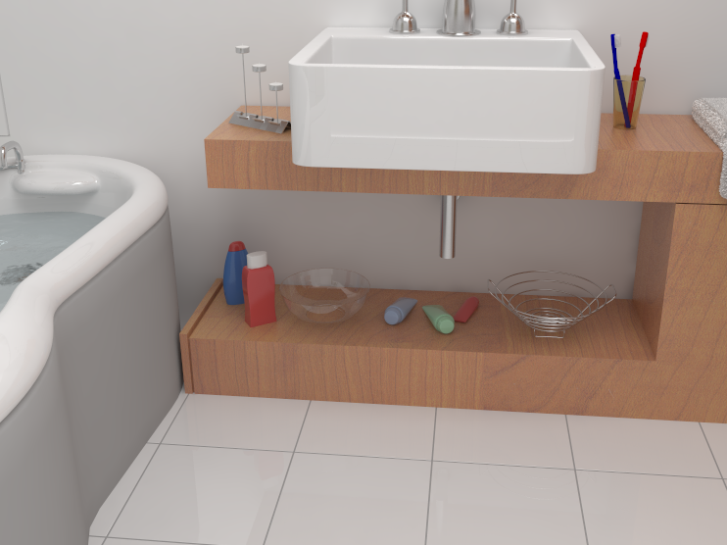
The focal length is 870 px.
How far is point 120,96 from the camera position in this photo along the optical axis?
95.4 inches

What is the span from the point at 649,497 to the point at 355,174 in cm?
99

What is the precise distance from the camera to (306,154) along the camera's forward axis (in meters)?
1.85

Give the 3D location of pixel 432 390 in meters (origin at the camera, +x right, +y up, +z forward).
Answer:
(0.18, -0.31, 2.27)

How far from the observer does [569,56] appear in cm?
210

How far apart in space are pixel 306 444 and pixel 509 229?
83 cm

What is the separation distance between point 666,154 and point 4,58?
5.86 feet

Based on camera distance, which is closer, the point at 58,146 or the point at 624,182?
the point at 624,182

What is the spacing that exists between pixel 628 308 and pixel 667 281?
0.37 metres

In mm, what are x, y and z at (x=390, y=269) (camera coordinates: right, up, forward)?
(79, 10, 2538)

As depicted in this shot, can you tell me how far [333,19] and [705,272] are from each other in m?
1.13

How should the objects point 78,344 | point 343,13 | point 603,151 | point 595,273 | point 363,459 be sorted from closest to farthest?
point 78,344
point 603,151
point 363,459
point 343,13
point 595,273

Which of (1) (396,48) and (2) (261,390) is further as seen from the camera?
(2) (261,390)

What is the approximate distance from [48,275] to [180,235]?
893 millimetres

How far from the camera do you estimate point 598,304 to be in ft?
7.41

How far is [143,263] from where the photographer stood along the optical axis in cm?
206

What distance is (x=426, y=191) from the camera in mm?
2052

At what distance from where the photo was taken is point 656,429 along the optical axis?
219 centimetres

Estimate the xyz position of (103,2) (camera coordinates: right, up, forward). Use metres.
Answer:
(-0.70, 0.73, 2.32)

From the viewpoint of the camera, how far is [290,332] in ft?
7.60

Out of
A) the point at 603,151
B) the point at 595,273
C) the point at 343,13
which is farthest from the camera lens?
the point at 595,273

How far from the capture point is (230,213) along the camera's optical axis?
2527 millimetres

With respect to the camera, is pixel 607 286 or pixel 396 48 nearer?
pixel 396 48
